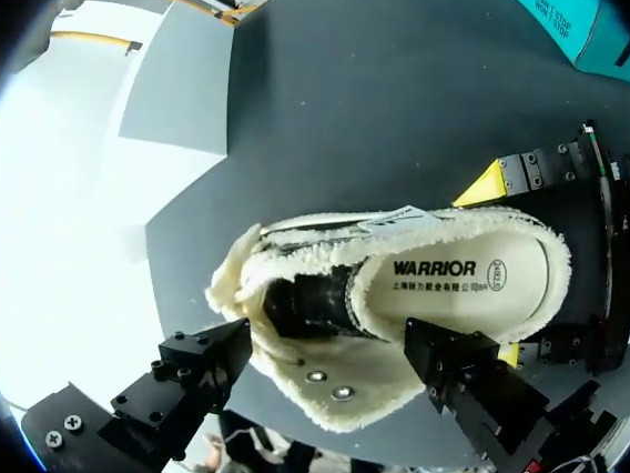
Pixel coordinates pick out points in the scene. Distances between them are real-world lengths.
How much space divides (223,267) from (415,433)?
0.735 feet

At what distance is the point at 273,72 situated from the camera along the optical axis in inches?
8.84

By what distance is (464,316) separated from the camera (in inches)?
4.28

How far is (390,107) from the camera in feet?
0.514

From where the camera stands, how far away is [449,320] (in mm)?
114

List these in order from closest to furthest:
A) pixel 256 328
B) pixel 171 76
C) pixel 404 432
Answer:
pixel 256 328, pixel 404 432, pixel 171 76

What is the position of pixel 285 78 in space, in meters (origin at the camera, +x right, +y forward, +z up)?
(-0.034, 0.214, 0.173)

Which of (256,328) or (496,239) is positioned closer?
(496,239)

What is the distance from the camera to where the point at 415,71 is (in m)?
0.141

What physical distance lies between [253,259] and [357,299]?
6.9 centimetres

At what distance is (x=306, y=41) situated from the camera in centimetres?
19.7

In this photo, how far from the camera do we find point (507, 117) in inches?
4.22

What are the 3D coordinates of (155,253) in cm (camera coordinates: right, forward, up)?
(-34.7, 42.4, -3.5)

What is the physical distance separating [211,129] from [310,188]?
0.520 ft

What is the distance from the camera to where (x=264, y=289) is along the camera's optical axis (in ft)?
0.434

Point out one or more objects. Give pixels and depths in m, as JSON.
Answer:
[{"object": "insole", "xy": [465, 280], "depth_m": 0.112}]

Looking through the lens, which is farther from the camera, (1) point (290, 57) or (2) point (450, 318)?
(1) point (290, 57)

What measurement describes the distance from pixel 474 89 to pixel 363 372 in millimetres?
201
